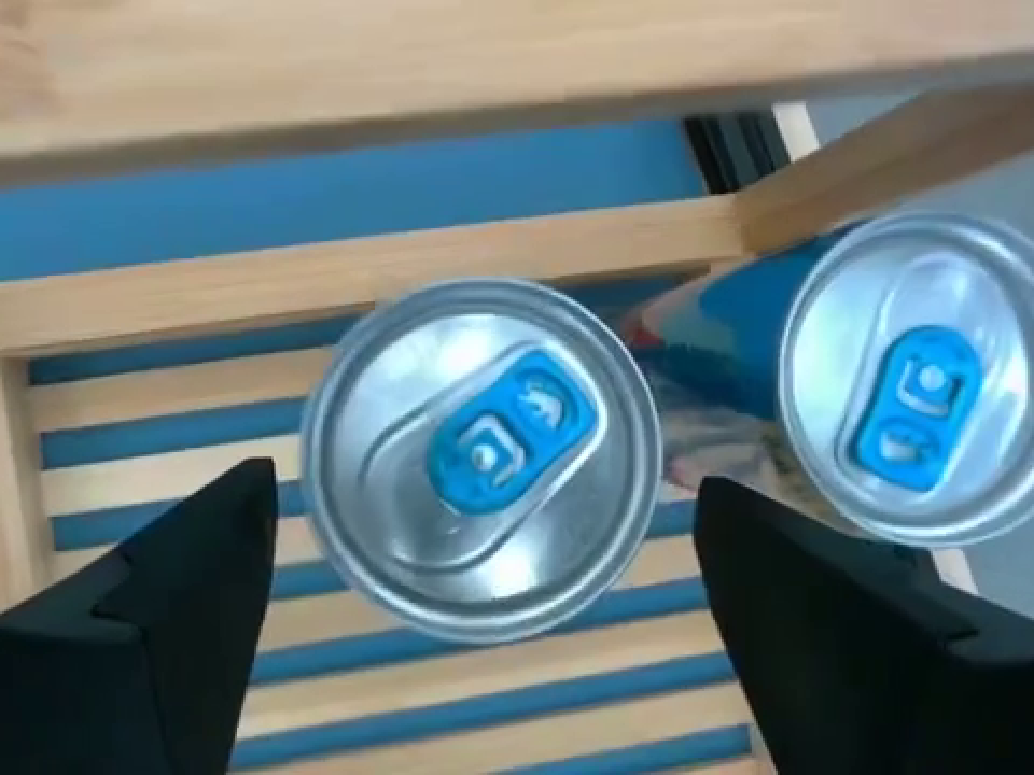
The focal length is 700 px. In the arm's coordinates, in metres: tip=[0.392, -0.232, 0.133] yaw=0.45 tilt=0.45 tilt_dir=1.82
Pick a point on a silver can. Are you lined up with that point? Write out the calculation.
Silver can: at (481, 431)
Where the gripper would land: (499, 509)
Offset right in the image: about -0.005 m
Offset up in the image: about 0.011 m
Image right, in the arm's axes = (cos(yaw), sin(yaw)) = (cos(0.45), sin(0.45)) = (0.900, 0.435)
Image up, in the arm's axes = (-sin(yaw), cos(yaw)) = (-0.435, 0.900)
Move = offset right * image right + offset up * image up = -0.005 * (0.900, 0.435) + 0.011 * (-0.435, 0.900) = (-0.009, 0.008) m
New position = tip + move = (0.392, -0.232) + (-0.009, 0.008) = (0.383, -0.224) m
Length of the move = sqrt((-0.009)^2 + 0.008^2) = 0.012 m
Lined up (within 0.02 m)? 0.012 < 0.02, so yes
